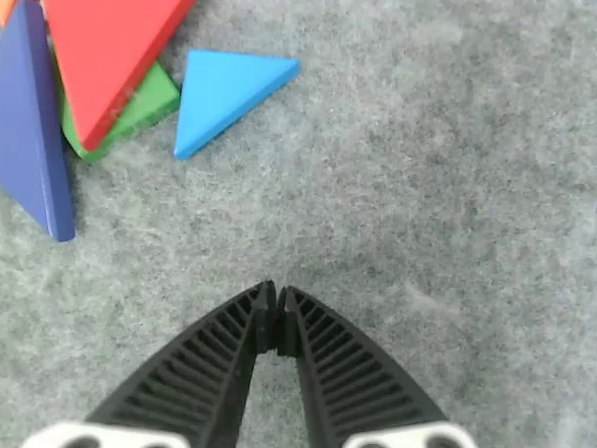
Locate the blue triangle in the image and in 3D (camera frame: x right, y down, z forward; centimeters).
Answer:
[224, 91], at (-2.3, -4.0, 13.5)

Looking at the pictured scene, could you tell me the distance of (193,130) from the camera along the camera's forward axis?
13.5cm

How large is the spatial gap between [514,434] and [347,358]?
7.6 cm

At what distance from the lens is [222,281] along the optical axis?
141 millimetres

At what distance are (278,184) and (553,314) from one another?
97 millimetres

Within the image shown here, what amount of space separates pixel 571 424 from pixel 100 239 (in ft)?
0.520

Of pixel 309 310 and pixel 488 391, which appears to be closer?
pixel 309 310

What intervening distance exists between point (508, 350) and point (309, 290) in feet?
0.214

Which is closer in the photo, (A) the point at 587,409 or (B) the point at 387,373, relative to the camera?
(B) the point at 387,373

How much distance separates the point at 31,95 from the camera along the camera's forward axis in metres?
0.127

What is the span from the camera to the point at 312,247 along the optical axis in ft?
0.472

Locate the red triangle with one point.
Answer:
[109,41]

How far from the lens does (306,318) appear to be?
114 millimetres

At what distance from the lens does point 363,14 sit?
154mm

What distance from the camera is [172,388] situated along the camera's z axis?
0.291 ft

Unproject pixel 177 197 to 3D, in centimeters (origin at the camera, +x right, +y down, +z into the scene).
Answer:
(-3.9, -0.9, 14.4)

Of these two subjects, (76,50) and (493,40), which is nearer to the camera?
(76,50)

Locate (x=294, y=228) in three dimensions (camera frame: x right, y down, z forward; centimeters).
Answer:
(-0.1, 0.2, 14.4)

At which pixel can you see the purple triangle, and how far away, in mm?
(26,125), 129 mm

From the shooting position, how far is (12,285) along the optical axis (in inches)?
5.48
